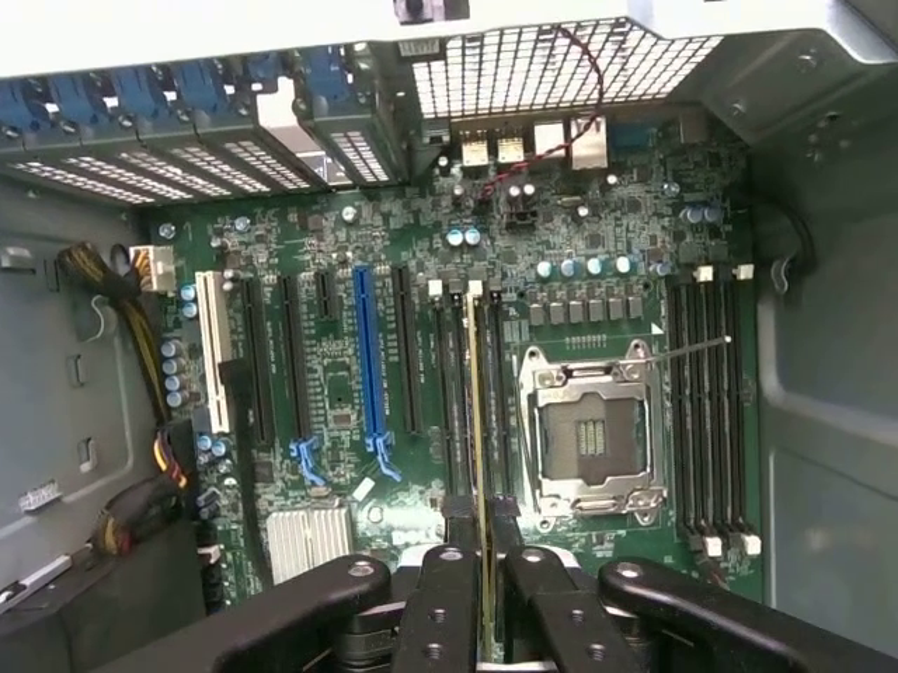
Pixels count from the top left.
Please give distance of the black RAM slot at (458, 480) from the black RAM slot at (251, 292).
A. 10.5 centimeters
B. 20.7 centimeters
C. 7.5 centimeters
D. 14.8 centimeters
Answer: D.
